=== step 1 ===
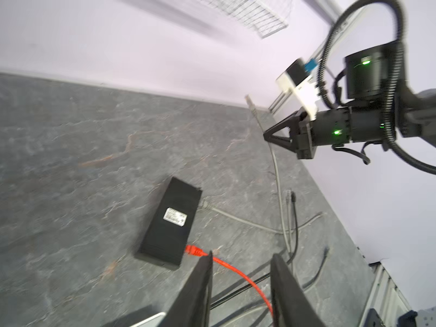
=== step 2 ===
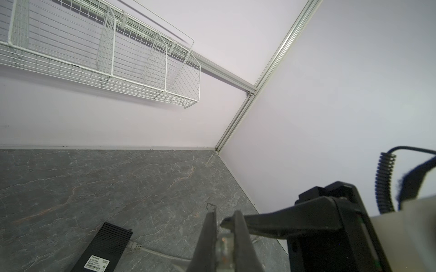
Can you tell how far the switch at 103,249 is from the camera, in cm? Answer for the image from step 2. approximately 32.6 cm
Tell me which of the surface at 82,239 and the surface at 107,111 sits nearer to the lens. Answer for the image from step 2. the surface at 82,239
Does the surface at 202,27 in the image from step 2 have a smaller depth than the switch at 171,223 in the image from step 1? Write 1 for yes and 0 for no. 0
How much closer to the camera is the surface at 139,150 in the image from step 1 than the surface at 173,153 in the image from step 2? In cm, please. 30.1 cm
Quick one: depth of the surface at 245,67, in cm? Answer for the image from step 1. approximately 61.5 cm
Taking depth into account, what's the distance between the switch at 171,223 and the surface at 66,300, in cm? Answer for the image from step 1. approximately 14.4 cm
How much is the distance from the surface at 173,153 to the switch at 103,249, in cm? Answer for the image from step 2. approximately 41.0 cm
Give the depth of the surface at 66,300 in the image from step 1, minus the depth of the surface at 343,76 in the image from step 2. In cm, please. -34.1 cm
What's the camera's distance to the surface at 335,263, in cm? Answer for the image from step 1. approximately 50.2 cm
